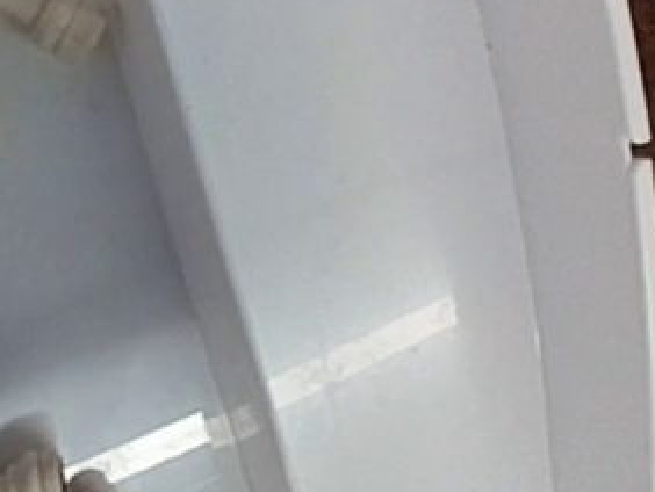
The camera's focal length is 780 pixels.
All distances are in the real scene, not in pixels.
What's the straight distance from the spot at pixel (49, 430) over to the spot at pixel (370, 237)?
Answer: Straight line: 7.5 cm.
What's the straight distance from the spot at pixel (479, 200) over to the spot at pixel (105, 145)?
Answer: Straight line: 8.3 cm.
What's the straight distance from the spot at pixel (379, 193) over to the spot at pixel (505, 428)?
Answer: Straight line: 7.0 cm.
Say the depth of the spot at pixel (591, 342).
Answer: I'd estimate 17.0 cm.
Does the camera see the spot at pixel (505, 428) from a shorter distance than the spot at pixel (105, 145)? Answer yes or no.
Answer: No
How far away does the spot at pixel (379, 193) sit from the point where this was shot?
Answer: Roughly 16.1 cm from the viewpoint.
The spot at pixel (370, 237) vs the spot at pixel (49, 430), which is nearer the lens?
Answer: The spot at pixel (49, 430), it seems.
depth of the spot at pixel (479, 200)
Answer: Close to 17.3 cm.
